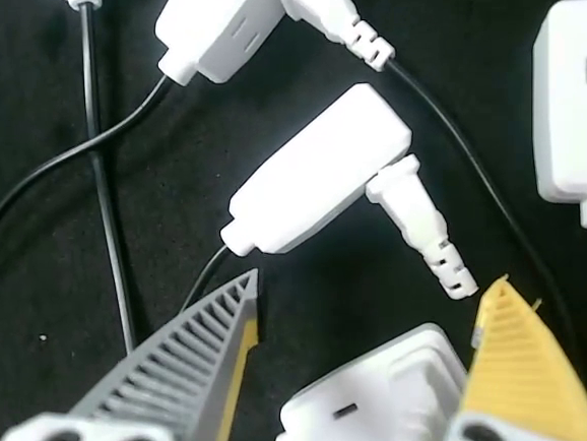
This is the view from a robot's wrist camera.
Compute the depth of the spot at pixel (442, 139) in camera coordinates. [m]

0.134

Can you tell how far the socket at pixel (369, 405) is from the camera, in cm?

11.6

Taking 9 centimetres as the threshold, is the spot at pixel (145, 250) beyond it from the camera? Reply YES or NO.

YES

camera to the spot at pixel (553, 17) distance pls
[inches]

4.6

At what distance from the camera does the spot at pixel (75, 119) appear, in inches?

6.6

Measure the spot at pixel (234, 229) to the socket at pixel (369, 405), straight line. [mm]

56

